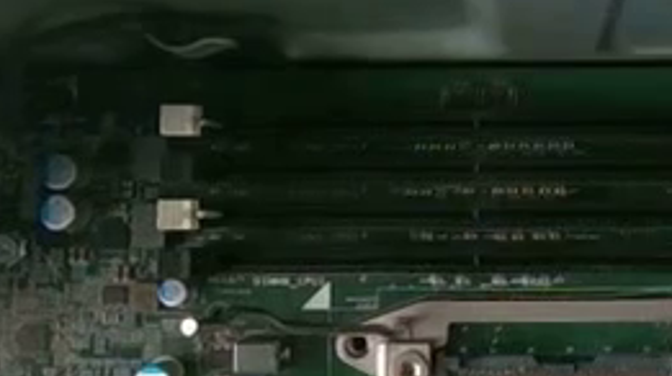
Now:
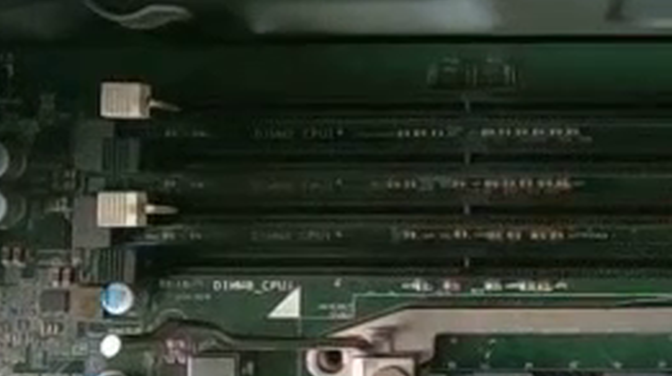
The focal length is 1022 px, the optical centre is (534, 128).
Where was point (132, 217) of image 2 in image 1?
[187, 221]
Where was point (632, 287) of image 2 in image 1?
[620, 281]
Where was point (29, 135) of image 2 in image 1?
[93, 149]
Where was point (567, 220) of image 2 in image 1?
[564, 222]
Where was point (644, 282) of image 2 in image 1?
[631, 277]
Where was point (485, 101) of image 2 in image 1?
[491, 120]
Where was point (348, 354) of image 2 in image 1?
[373, 340]
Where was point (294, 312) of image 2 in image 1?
[325, 304]
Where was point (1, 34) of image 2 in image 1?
[67, 61]
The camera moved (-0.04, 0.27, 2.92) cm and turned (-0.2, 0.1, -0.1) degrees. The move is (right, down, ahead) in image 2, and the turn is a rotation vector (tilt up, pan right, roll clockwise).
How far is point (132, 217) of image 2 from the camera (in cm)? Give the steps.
In image 1: (187, 221)
Lens distortion: small
With the camera's turn undone = (187, 221) rotated by (0.2, -0.1, 0.1) degrees = (185, 217)
Parallax in x = 185 - 132 = 53 px
Pixels from centre = 185 - 534 = -349 px
Depth = (focal length × move right - pixels from centre × move ahead) / parallax = (1022 × (-0.04) - (-349) × 2.92) / 53 = (-40.88 - (-1019.08)) / 53 = 978.2 / 53 = 18.5 cm
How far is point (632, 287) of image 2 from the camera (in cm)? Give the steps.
In image 1: (620, 281)
Lens distortion: small
With the camera's turn undone = (620, 281) rotated by (0.2, -0.1, 0.1) degrees = (618, 277)
Parallax in x = 618 - 632 = -14 px
Pixels from centre = 618 - 534 = 84 px
Depth = (focal length × move right - pixels from centre × move ahead) / parallax = (1022 × (-0.04) - 84 × 2.92) / (-14) = (-40.88 - 245.28) / (-14) = -286.16 / (-14) = 20.4 cm
